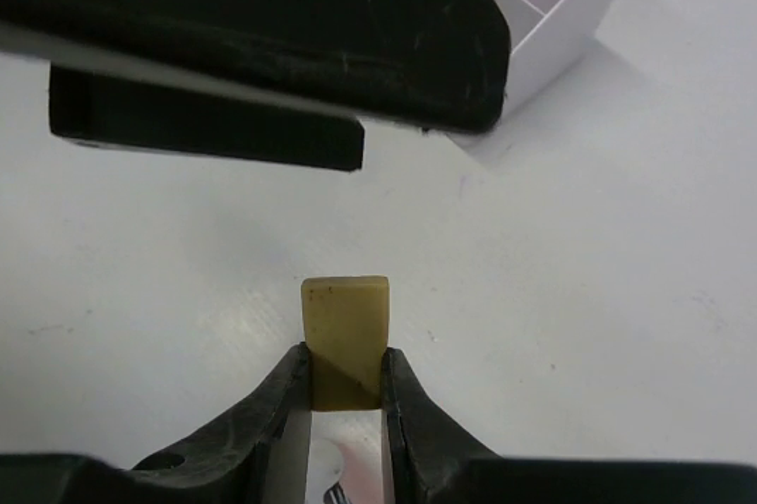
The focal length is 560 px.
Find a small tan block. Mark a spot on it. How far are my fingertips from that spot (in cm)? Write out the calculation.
Where the fingertips would meet: pixel (346, 363), depth ≈ 14.9 cm
Small tan block: pixel (345, 309), depth ≈ 13.9 cm
Forward = object depth − fingertip depth = 13.9 − 14.9 = -1.0 cm
Right of the fingertips ≈ 0.0 cm
Down from the fingertips ≈ -1.5 cm
Straight-line distance = √(forward² + right² + down²) = √((-1.0)² + 0.0² + (-1.5)²) = 1.8 cm
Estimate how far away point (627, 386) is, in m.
0.336
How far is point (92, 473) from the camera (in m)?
0.033
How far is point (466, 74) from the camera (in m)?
0.062
